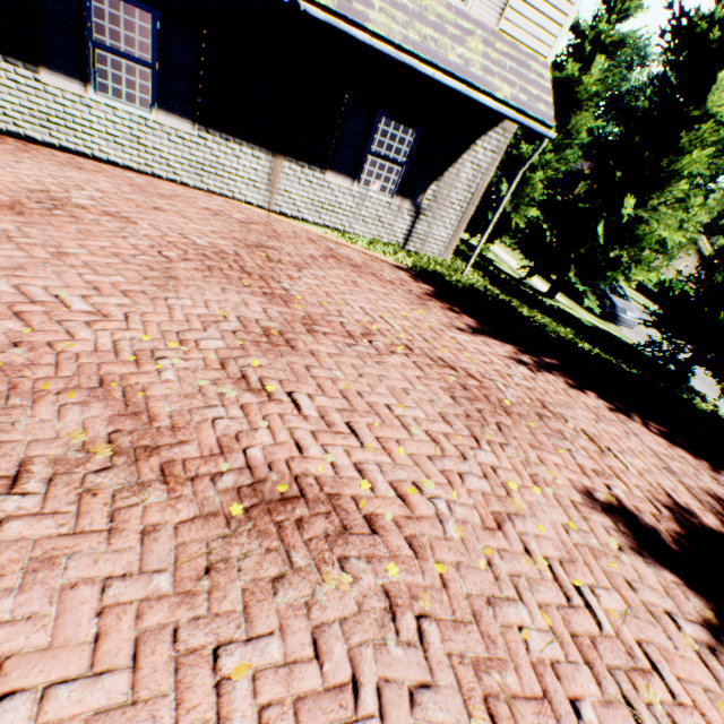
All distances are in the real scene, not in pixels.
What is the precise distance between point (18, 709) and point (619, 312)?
798 inches

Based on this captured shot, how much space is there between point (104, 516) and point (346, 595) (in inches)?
60.5

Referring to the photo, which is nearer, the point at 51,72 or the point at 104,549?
the point at 104,549

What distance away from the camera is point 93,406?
278cm

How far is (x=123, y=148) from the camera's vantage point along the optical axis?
696 cm

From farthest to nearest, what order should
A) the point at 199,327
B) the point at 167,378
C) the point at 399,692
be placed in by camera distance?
the point at 199,327 → the point at 167,378 → the point at 399,692

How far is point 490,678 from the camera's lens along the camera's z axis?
83.7 inches

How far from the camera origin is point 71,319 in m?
3.48

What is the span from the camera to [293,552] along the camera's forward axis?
232 centimetres

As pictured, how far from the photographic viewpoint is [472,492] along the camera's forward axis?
323 cm

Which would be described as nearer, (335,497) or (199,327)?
(335,497)

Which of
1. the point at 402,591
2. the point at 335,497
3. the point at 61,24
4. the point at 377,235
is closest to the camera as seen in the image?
the point at 402,591

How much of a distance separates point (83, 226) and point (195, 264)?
1.53 m

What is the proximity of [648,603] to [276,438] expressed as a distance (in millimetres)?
3358

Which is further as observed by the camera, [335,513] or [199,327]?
[199,327]

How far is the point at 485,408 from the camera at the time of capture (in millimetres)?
4395

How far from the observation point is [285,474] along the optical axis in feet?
9.10

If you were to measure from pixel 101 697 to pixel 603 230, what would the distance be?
51.8 feet

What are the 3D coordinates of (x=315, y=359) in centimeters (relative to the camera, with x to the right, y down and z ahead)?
(-54, -3, 413)

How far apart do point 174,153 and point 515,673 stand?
9.07m

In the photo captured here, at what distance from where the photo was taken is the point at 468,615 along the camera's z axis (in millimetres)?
2365

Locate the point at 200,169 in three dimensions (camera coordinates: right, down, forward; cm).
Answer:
(-330, -395, 741)

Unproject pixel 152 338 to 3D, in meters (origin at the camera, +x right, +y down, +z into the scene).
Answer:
(-2.09, -0.23, 3.60)
